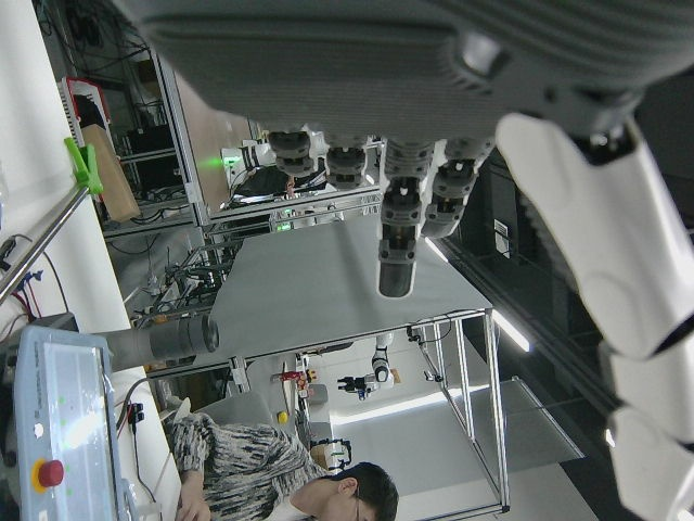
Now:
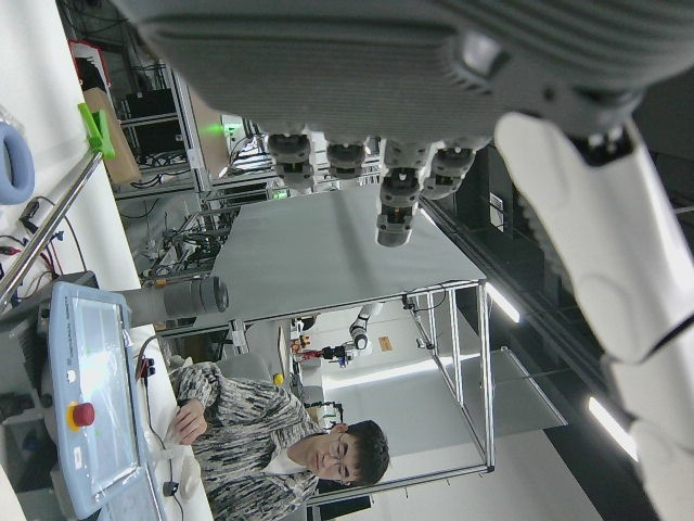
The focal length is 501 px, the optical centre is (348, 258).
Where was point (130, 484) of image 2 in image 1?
out of view
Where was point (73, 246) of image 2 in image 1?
[54, 286]
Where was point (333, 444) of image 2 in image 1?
[337, 490]
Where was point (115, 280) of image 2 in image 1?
[100, 321]
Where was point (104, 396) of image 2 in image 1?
[78, 451]
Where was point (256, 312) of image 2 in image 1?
[257, 347]
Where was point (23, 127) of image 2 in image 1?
[1, 163]
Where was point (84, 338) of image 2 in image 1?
[56, 386]
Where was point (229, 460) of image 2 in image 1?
[228, 510]
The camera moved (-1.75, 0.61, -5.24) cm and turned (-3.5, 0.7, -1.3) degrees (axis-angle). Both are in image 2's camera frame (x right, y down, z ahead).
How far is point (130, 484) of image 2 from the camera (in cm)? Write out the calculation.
Match in image 1: out of view, so can't triangulate
Depth ~ 76.0 cm
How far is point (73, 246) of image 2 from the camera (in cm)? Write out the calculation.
Match in image 1: (54, 286)
Lens distortion: small
Corrected for the turn = (54, 286) rotated by (3.5, -0.7, 1.3) degrees = (46, 249)
Disparity in x = 46 - 73 = -27 px
Pixels from centre = 46 - 348 = -302 px
Depth = (focal length * move right - pixels from centre * move ahead) / disparity = (501 * (-1.75) - (-302) * (-5.24)) / (-27) = (-876.75 - 1582.48) / (-27) = -2459.23 / (-27) = 91.1 cm
